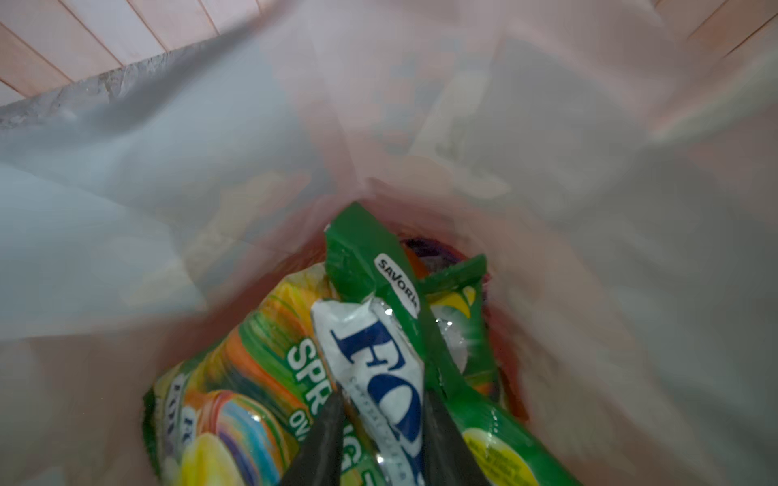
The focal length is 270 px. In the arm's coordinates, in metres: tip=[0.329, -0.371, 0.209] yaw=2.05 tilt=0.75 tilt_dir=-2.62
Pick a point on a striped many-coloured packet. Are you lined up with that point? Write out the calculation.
Striped many-coloured packet: at (235, 379)
Spot straight below the gripper: (379, 408)
Error right in the picture ≈ -0.048 m
Error up in the picture ≈ 0.009 m
Picture right, in the arm's axes = (cos(yaw), sin(yaw)) = (cos(2.05), sin(2.05)) = (-0.461, 0.887)
Picture up, in the arm's axes = (-sin(yaw), cos(yaw)) = (-0.887, -0.461)
Move = error right × picture right + error up × picture up = -0.048 × (-0.461, 0.887) + 0.009 × (-0.887, -0.461) = (0.014, -0.047) m
New position = tip + move = (0.329, -0.371) + (0.014, -0.047) = (0.343, -0.418) m
Distance to move = √(0.014² + (-0.047)²) = 0.049 m
Lined up (within 0.02 m)? 0.049 ≥ 0.02, so no
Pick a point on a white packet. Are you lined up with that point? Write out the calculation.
White packet: at (379, 357)
Spot straight below the gripper: (379, 408)
Error right in the picture ≈ 0.001 m
Error up in the picture ≈ 0.017 m
Picture right, in the arm's axes = (cos(yaw), sin(yaw)) = (cos(2.05), sin(2.05)) = (-0.461, 0.887)
Picture up, in the arm's axes = (-sin(yaw), cos(yaw)) = (-0.887, -0.461)
Move = error right × picture right + error up × picture up = 0.001 × (-0.461, 0.887) + 0.017 × (-0.887, -0.461) = (-0.016, -0.007) m
New position = tip + move = (0.329, -0.371) + (-0.016, -0.007) = (0.313, -0.378) m
Distance to move = √((-0.016)² + (-0.007)²) = 0.017 m
Lined up (within 0.02 m)? 0.017 < 0.02, so yes
